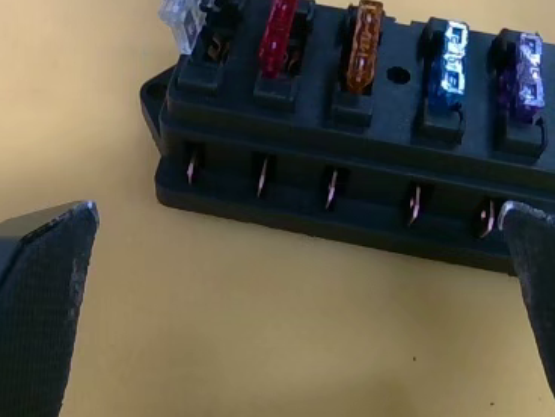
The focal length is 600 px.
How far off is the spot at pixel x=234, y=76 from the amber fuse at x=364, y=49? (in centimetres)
Looks like 2.8 cm.
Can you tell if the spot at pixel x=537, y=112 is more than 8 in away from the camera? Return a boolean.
False
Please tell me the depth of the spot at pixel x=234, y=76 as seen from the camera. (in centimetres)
Roughly 12.5 cm.
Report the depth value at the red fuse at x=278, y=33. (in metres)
It's 0.124 m away.
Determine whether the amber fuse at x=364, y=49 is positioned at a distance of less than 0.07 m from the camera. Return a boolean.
False
